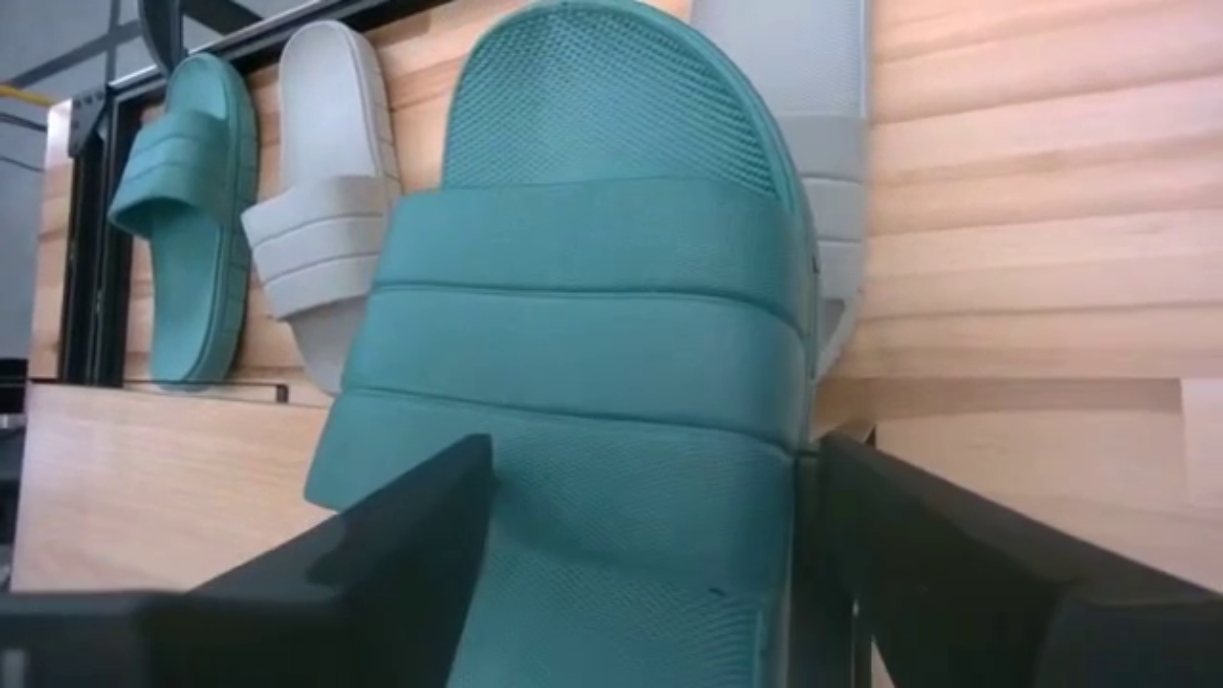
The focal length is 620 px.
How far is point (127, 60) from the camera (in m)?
2.279
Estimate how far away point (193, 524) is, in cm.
24.7
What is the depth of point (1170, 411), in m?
0.228
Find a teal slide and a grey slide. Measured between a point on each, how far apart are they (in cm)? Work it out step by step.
Teal slide: at (587, 327), depth ~ 11.7 cm
Grey slide: at (316, 228), depth ~ 36.5 cm
Offset across the image ~ 18.2 cm
Depth offset = 36.5 - 11.7 = 24.8 cm
Straight-line distance = sqrt(offset across the image**2 + depth offset**2) = sqrt(18.2**2 + 24.8**2) = 30.8 cm
